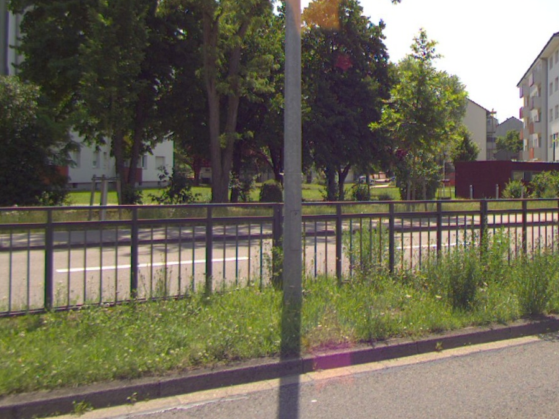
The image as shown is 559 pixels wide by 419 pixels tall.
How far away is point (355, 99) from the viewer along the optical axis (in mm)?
27659

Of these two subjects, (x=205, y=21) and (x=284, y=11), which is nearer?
(x=284, y=11)

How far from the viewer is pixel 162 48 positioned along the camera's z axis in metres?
25.2

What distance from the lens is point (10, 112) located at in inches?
721

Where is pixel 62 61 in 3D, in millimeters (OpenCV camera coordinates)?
(-7282, -4833, 21365)

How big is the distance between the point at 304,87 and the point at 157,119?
302 inches

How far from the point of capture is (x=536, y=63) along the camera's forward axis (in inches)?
2575

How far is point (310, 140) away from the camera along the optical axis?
85.0ft

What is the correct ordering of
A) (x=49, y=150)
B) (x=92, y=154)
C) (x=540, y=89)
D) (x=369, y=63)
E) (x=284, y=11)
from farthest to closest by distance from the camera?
(x=540, y=89) → (x=92, y=154) → (x=369, y=63) → (x=49, y=150) → (x=284, y=11)

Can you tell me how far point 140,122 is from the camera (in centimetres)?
2905

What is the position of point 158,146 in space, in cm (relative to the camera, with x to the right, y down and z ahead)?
(-1131, -582, 5959)

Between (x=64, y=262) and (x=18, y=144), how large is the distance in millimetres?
10957

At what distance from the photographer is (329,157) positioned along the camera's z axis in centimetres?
2624

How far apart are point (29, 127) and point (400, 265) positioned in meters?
15.2

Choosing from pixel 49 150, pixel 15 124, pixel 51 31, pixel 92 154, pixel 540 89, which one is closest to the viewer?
pixel 15 124

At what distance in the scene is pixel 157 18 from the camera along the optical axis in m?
22.7

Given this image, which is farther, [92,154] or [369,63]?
[92,154]

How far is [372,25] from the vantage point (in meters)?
29.1

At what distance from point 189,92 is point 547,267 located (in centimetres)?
1978

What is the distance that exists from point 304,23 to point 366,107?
5.83 metres

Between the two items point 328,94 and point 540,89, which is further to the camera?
point 540,89

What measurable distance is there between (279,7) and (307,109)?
67.5 ft

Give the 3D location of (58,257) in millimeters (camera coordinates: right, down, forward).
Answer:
(-3430, 701, 10151)
